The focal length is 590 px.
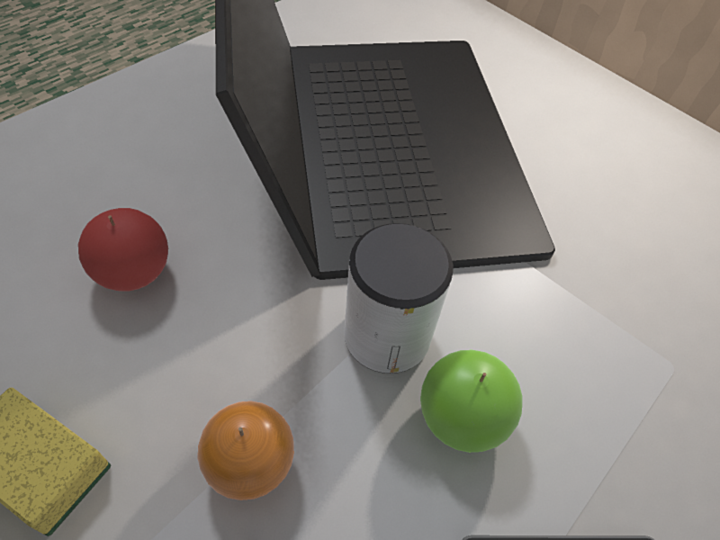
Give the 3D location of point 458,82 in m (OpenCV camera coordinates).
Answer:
(0.116, -0.221, 0.692)

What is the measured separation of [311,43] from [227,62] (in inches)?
15.84

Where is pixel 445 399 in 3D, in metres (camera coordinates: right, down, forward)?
(0.059, 0.090, 0.409)

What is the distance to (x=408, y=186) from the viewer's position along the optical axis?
589 millimetres

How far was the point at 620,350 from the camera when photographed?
20.01 inches

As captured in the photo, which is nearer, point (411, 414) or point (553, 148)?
point (411, 414)

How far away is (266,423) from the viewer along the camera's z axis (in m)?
0.39

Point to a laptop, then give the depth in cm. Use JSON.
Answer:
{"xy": [373, 142], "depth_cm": 62.4}

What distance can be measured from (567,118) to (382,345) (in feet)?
1.33

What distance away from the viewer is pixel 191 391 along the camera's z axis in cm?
46.5

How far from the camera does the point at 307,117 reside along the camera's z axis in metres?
0.64

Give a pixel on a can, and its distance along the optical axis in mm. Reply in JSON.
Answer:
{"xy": [395, 296], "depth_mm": 395}

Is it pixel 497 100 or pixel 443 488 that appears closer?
pixel 443 488

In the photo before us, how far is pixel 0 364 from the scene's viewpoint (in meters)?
0.47

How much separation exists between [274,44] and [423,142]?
18.2cm

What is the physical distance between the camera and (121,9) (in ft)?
6.27

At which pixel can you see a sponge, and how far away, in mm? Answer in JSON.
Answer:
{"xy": [42, 464], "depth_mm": 395}

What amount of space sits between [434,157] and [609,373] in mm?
274

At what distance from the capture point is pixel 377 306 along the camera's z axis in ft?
1.32

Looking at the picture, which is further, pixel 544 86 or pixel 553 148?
pixel 544 86
